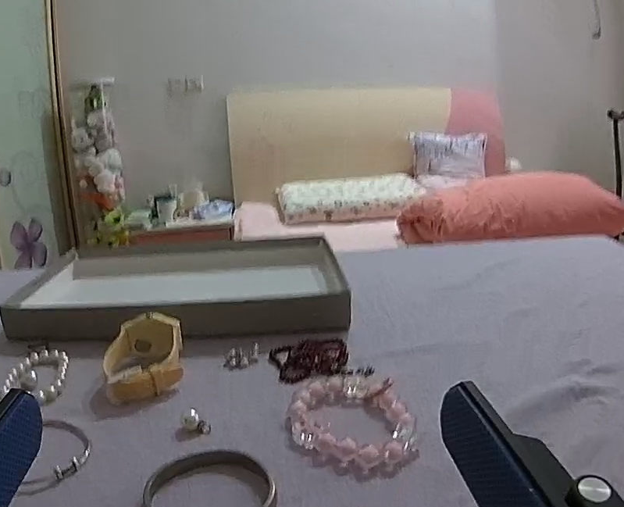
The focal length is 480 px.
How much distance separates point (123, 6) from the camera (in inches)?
83.81

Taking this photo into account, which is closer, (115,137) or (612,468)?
(612,468)

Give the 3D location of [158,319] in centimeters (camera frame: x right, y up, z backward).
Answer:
(-11.7, -5.1, -35.5)

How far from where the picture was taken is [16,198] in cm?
171.1

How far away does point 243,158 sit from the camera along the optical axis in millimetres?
2352

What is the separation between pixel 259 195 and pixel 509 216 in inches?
54.22

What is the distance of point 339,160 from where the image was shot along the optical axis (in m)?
2.41

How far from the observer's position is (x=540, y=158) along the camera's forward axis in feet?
8.60

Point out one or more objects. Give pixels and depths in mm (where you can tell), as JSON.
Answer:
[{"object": "white pearl bracelet", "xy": [37, 373]}, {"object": "thin silver bangle", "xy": [60, 451]}, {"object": "grey open cuff", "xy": [210, 494], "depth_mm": 221}, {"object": "pink bead bracelet", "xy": [353, 426]}, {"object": "dark red bead string", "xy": [314, 358]}, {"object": "grey tray", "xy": [269, 317], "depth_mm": 399}]

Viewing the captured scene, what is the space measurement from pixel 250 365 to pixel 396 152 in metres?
2.21

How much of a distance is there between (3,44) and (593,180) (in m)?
3.32

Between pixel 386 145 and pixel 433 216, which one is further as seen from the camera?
pixel 386 145

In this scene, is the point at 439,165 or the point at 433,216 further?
the point at 439,165

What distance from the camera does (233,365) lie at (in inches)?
13.91

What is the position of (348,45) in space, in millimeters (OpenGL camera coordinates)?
(215, 1071, -2343)

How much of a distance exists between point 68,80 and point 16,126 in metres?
0.58

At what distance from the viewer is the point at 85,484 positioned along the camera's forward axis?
0.719 ft

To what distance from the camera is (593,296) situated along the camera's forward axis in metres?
0.45
